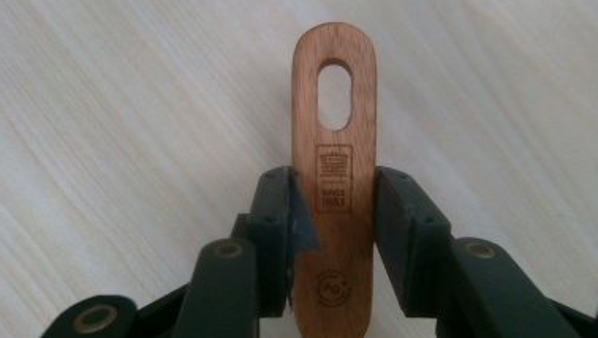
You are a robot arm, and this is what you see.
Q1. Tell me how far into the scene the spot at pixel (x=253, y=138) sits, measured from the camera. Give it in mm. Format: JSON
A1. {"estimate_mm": 141}

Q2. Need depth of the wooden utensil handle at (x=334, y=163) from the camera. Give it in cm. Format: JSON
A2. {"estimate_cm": 9.4}

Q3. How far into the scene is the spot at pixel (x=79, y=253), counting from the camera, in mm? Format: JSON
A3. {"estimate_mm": 135}

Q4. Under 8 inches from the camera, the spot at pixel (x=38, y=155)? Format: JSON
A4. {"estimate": true}

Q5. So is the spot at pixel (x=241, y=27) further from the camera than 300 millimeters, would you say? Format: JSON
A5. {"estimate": false}

